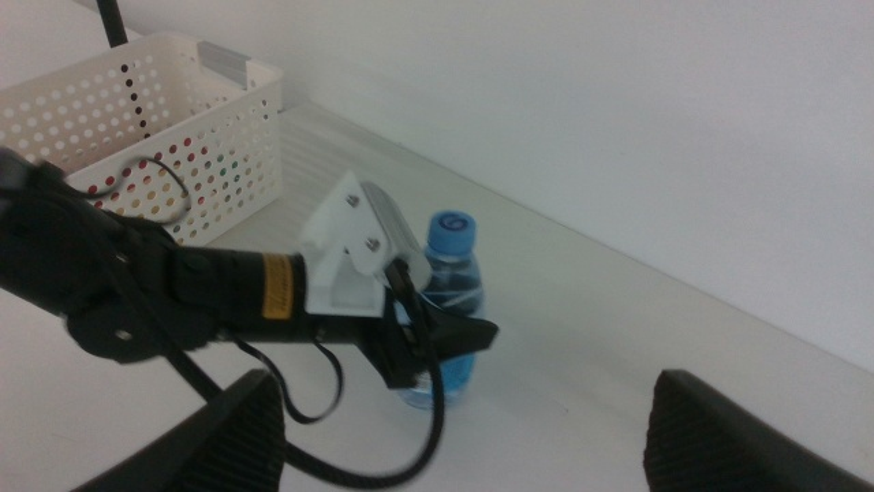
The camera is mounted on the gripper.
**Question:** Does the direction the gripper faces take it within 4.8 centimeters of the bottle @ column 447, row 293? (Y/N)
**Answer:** N.

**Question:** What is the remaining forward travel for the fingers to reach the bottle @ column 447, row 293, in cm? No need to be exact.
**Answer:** 25 centimeters.

